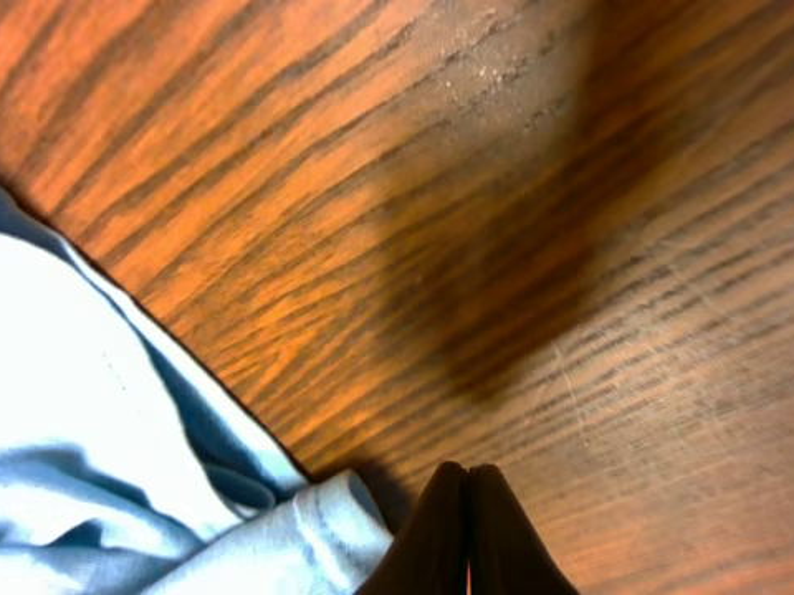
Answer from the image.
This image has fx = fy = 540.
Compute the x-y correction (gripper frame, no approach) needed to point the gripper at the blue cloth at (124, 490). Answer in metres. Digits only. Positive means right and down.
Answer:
(-0.086, 0.029)
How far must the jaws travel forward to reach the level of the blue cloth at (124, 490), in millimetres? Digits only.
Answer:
29
